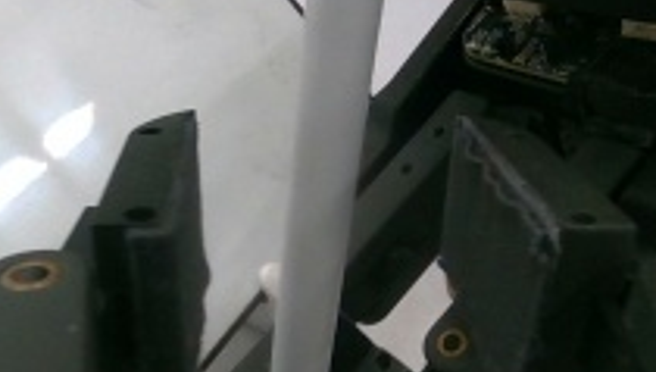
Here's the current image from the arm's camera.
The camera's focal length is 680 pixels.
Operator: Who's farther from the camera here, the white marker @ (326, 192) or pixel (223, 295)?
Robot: pixel (223, 295)
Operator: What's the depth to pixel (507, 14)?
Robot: approximately 147 mm
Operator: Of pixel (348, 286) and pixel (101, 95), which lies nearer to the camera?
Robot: pixel (348, 286)
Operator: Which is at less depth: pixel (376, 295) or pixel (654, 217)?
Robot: pixel (654, 217)
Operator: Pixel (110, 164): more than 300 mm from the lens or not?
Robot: nope
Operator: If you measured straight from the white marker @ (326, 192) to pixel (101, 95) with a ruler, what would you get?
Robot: approximately 158 mm
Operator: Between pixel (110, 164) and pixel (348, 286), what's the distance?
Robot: approximately 118 mm
